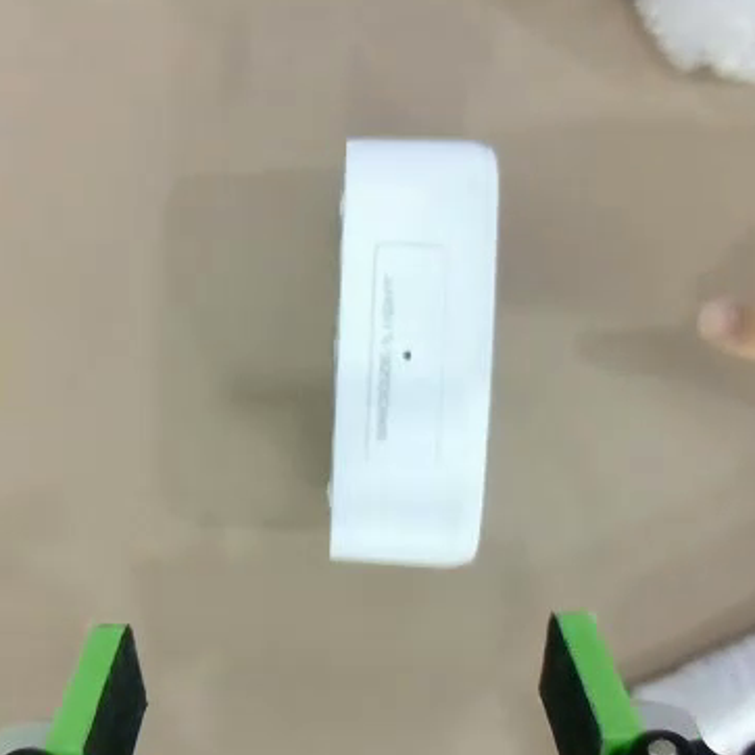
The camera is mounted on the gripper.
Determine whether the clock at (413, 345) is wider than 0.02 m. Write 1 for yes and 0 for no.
1
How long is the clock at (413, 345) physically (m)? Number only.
0.132
